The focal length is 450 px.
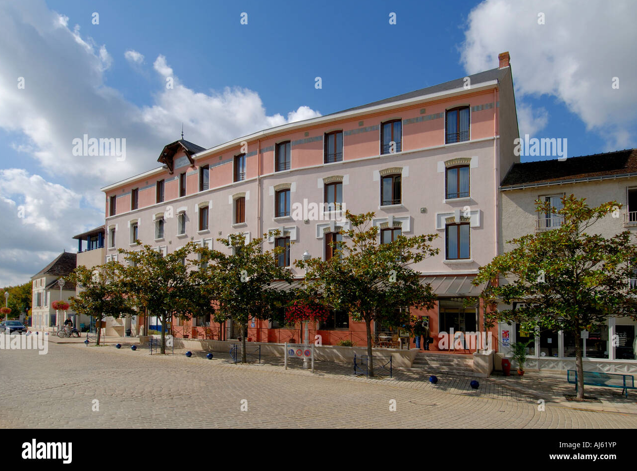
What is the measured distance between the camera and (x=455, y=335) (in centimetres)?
2004

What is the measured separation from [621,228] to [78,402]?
765 inches

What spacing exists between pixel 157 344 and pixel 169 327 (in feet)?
4.58

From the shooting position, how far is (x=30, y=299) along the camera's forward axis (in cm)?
7255

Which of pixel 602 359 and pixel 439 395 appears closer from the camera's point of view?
pixel 439 395

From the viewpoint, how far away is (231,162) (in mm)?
28444

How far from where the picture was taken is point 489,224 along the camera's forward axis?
19.8 metres

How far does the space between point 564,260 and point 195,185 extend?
2357 centimetres

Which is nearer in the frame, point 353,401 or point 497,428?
point 497,428

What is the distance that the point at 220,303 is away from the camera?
20.8m

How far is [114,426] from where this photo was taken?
8.82 m

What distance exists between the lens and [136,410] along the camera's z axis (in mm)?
10372

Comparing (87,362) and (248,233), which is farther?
(248,233)

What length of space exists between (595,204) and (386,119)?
10041 millimetres

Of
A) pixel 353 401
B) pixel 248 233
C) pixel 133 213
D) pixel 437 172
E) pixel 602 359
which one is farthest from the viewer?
pixel 133 213

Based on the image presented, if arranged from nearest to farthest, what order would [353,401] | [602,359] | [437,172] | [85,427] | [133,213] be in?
[85,427] < [353,401] < [602,359] < [437,172] < [133,213]

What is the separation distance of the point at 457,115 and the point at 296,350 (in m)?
12.9

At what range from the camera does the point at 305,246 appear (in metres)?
24.2

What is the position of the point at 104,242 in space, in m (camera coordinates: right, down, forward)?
(-18.46, 0.62, 39.30)

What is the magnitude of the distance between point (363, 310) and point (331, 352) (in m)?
5.51

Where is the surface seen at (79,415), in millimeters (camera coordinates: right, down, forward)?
(-5139, 3861, 9787)

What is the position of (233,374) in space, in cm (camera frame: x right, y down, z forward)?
(-324, 527, 1733)

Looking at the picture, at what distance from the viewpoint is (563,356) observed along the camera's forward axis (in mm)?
18458
